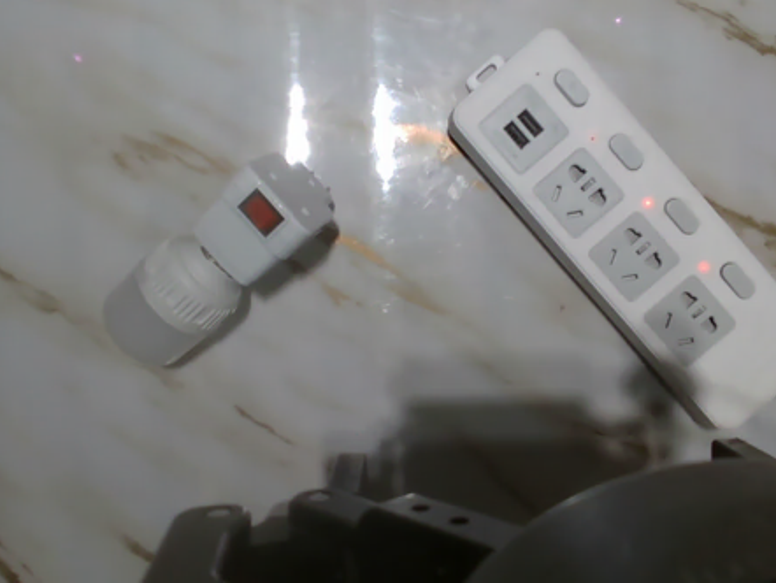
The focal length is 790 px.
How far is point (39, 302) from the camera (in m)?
0.428
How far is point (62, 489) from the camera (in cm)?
43.2
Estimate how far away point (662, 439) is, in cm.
42.9
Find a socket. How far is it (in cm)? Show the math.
Position in the image: (632, 255)
Endpoints: (608, 278), (660, 234)
Size in the image = √((660 - 608)² + (278 - 234)²) = 68 px
Physical size ≈ 3.4 cm
Depth = focal length × physical size / size in the image = 790 × 3.4 / 68 = 39.5 cm
